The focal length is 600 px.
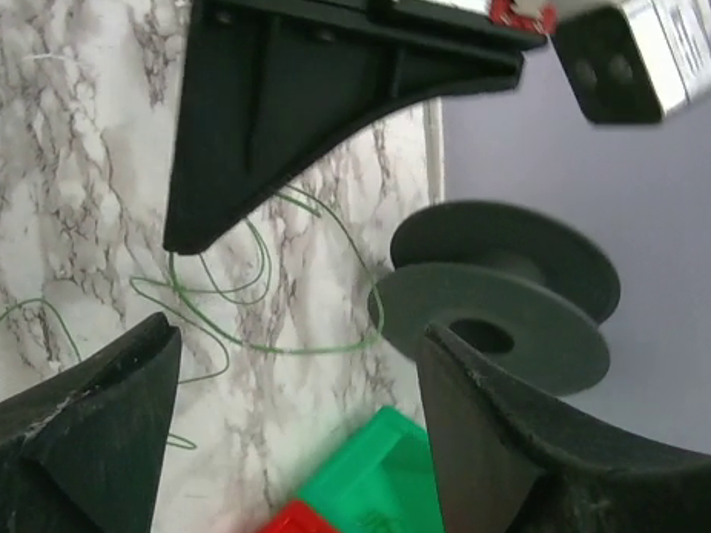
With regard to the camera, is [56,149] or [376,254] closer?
[56,149]

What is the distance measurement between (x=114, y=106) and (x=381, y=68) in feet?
0.916

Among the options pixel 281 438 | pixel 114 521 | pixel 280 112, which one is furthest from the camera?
pixel 281 438

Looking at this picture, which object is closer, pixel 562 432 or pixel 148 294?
pixel 562 432

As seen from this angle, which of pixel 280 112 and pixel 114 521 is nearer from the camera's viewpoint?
pixel 114 521

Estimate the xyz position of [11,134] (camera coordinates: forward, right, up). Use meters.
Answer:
(0.348, -0.207, 0.080)

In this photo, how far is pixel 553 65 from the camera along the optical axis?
61.3cm

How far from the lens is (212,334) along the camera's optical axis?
1.434ft

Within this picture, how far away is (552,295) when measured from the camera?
1.405 ft

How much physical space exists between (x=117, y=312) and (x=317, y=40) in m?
0.270

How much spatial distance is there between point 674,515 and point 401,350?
0.541 metres

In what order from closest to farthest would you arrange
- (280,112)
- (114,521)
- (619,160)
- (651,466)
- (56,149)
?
(651,466), (114,521), (280,112), (56,149), (619,160)

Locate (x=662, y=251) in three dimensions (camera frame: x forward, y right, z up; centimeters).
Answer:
(53.6, 26.6, 1.3)

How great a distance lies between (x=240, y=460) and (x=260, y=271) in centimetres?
14.4

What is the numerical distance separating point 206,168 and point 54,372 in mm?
235

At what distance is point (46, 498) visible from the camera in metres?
0.076

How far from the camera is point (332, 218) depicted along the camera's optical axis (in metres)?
0.544

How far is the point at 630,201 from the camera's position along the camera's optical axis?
55.6 cm

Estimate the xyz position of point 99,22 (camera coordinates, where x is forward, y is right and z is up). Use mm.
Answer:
(397, -175, 167)

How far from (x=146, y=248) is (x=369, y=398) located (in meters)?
0.252

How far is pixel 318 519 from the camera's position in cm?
43.0

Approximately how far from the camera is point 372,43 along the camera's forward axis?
0.181 m

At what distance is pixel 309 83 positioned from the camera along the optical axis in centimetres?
18.3
